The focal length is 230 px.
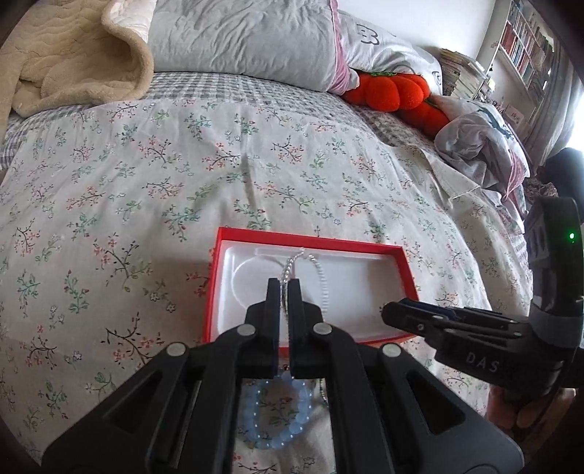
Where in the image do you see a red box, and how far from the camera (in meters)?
[277, 241], 0.188 meters

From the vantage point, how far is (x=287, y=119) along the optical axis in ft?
1.24

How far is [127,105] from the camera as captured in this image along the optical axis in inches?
10.96

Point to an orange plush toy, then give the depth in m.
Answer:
(398, 91), 0.581 m

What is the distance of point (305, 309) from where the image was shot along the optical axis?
0.10 meters

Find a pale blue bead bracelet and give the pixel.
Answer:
(277, 412)

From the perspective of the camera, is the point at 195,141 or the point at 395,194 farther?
the point at 395,194

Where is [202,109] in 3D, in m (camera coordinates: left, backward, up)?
(0.137, -0.329, 0.207)

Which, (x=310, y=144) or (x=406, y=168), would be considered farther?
(x=406, y=168)

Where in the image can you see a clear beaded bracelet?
(321,277)

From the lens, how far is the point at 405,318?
13.2 centimetres

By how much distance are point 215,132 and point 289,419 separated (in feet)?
1.27

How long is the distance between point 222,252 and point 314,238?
3.02 inches

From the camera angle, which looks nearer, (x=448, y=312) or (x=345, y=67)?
(x=448, y=312)

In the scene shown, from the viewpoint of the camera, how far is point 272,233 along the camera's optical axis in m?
0.18

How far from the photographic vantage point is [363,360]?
0.07 m

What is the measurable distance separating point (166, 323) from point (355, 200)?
294mm

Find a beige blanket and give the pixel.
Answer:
(73, 55)

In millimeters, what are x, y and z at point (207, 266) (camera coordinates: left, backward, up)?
(73, -209, -36)

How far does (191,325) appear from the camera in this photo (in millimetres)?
172

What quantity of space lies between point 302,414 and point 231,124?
0.40 m

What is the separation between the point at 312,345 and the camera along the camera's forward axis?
74mm
